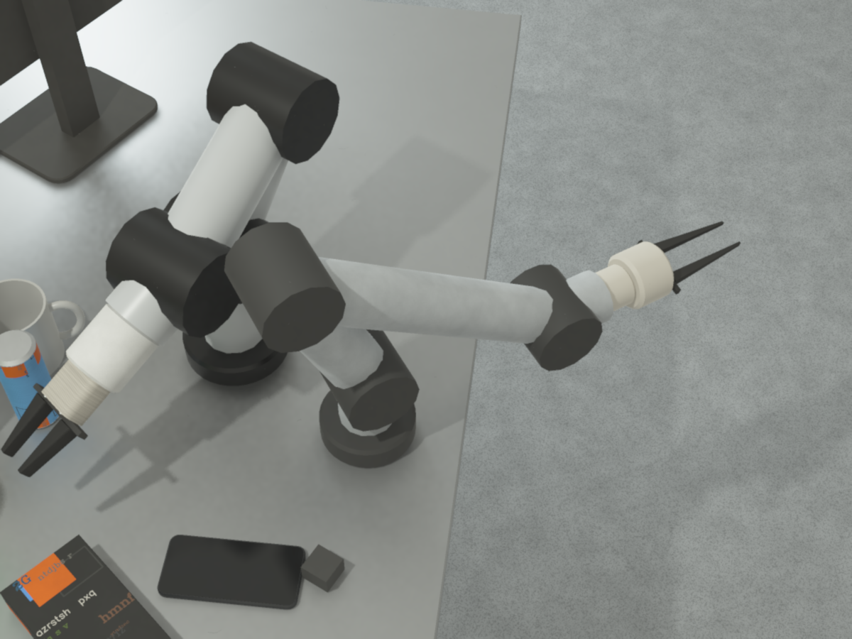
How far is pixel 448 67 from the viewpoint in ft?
6.06

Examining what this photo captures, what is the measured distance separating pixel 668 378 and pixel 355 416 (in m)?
1.31

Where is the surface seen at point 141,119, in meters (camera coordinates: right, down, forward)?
(-0.430, -0.302, 1.747)

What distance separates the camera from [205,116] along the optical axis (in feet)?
5.80

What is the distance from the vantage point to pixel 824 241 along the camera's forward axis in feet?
8.90

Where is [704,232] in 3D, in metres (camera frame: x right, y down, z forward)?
(0.361, -0.113, 1.499)

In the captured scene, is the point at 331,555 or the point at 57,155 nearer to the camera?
the point at 331,555

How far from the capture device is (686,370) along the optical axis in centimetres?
247.0

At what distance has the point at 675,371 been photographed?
2.47 metres

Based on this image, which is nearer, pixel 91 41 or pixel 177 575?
pixel 177 575

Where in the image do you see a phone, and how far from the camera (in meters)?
(232,571), 1.279 meters

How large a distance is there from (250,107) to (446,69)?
2.146 feet

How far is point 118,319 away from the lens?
119.1 centimetres

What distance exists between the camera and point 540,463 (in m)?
2.32

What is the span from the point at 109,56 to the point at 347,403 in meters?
0.88

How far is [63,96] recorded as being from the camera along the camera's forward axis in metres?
1.66

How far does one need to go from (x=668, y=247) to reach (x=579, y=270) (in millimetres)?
1175
